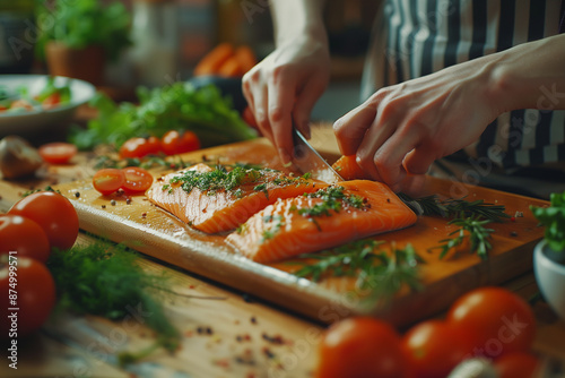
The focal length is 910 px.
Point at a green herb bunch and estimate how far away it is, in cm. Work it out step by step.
Position in the image: (165, 117)
Endpoints: (72, 130), (237, 114)
Size in the image = √((237 - 72)² + (130 - 114)²) = 166 px
Real size ≈ 21.2 cm
Depth = focal length × real size / size in the image = 910 × 21.2 / 166 = 116.2 cm
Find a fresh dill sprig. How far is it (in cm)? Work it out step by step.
Position in the image: (365, 267)
Endpoints: (289, 261), (418, 272)
Size in the image = √((418 - 289)² + (272 - 261)²) = 129 px
Real size ≈ 9.7 cm
Depth = focal length × real size / size in the image = 910 × 9.7 / 129 = 68.4 cm
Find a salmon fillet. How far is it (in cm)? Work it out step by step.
Position in the image: (321, 221)
Endpoints: (228, 241), (402, 203)
Size in the image = √((402 - 228)² + (241 - 203)²) = 178 px
Real size ≈ 14.4 cm
Depth = focal length × real size / size in the image = 910 × 14.4 / 178 = 73.6 cm
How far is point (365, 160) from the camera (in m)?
0.806
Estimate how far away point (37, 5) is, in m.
1.598
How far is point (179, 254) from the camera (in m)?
0.741
